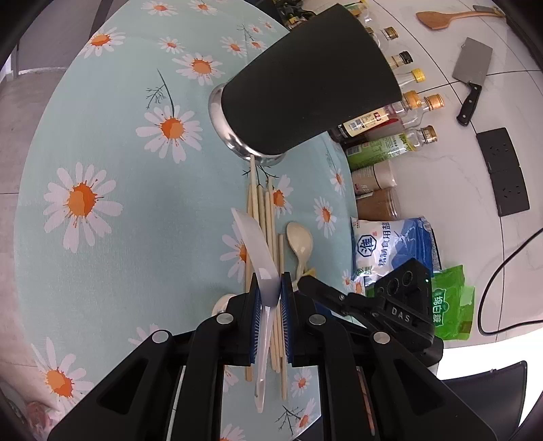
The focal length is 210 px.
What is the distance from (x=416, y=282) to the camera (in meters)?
0.174

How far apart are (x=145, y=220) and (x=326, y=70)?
17.1 centimetres

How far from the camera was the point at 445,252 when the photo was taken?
1.025ft

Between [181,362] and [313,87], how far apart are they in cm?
18.5

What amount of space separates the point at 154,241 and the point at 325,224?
0.233m

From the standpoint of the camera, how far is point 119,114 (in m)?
0.118

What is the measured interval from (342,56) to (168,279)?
0.203 meters

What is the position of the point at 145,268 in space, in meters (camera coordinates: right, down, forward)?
(-0.089, 0.029, 0.125)

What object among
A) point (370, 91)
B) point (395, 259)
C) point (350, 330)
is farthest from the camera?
point (395, 259)

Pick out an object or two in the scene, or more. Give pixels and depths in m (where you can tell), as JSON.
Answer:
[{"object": "white spoon", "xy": [256, 247]}, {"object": "green bag", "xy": [448, 302]}, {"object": "daisy tablecloth", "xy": [111, 143], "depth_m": 0.114}, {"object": "cream spoon", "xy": [300, 242], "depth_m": 0.234}, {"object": "black utensil holder", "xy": [305, 77], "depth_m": 0.128}, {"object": "cleaver", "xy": [471, 74]}]

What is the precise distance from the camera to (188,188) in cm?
16.0

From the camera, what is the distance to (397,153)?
34.2cm

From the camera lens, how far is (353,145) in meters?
0.404

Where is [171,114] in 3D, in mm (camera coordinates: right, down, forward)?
(-92, -102, 154)

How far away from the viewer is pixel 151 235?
0.434 ft

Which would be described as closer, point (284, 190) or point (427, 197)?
point (284, 190)

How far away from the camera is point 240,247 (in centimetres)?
18.8

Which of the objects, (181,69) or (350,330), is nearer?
(350,330)
